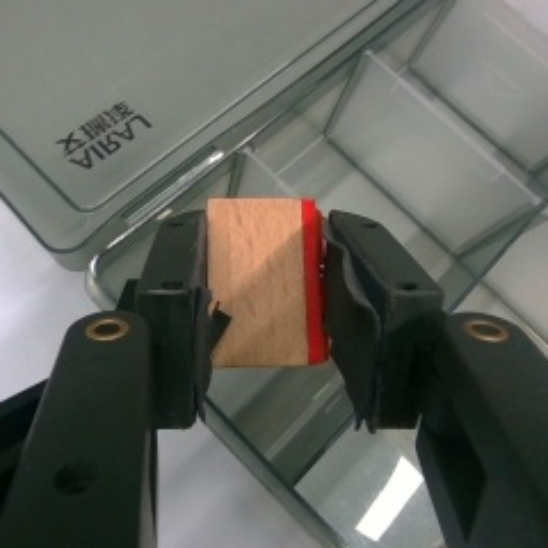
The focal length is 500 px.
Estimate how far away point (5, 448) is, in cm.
6.6
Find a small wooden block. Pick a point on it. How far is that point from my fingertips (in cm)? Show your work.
Where the fingertips would meet: pixel (278, 302), depth ≈ 11.2 cm
Small wooden block: pixel (259, 281), depth ≈ 9.2 cm
Ahead = object depth − fingertip depth = 9.2 − 11.2 = -2.0 cm
Right of the fingertips ≈ -0.5 cm
Down from the fingertips ≈ -0.5 cm
Straight-line distance = √(ahead² + right² + down²) = √((-2.0)² + (-0.5)² + (-0.5)²) = 2.1 cm
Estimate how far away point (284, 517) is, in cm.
13.3
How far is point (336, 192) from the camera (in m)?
0.167
